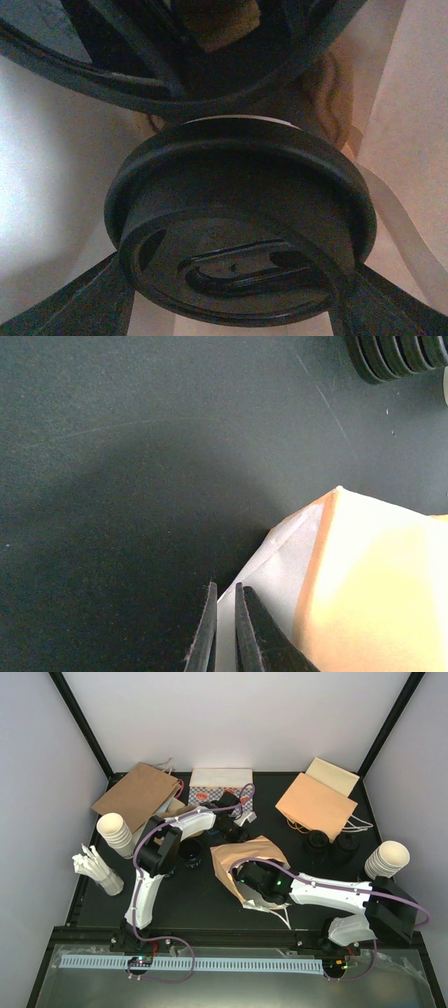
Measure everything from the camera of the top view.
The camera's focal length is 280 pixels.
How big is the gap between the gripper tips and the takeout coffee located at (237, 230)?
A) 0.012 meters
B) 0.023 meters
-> B)
